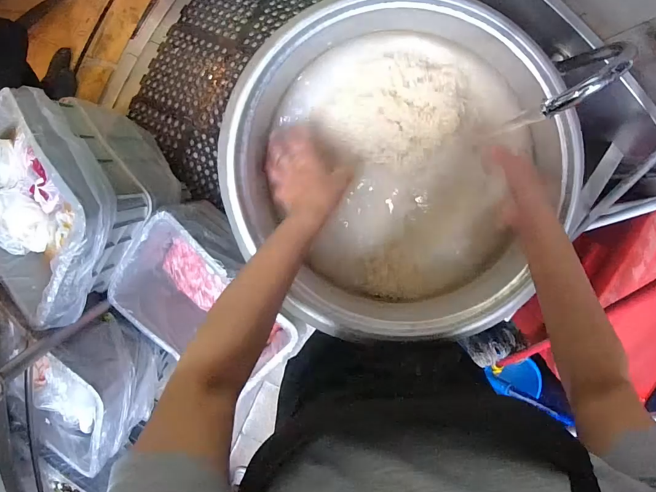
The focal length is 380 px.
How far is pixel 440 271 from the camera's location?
53.2cm

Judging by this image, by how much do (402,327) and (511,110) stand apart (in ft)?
1.097

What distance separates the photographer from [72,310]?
71.5 cm

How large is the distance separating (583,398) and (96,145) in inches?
43.70

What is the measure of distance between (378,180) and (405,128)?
84mm

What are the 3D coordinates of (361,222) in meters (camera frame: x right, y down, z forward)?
(0.046, -0.032, 0.527)

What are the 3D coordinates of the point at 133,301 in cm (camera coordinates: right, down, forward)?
(-59.9, 15.4, 103.1)

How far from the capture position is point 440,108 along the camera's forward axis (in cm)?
43.5

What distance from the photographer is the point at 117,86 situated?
1172mm

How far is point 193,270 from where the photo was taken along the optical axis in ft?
3.726

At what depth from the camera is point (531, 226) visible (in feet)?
1.135

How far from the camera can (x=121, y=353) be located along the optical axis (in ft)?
2.869

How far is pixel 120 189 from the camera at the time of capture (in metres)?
0.799

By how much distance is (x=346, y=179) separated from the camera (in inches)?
17.32

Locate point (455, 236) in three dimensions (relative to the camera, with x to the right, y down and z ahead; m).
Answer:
(0.184, -0.015, 0.525)
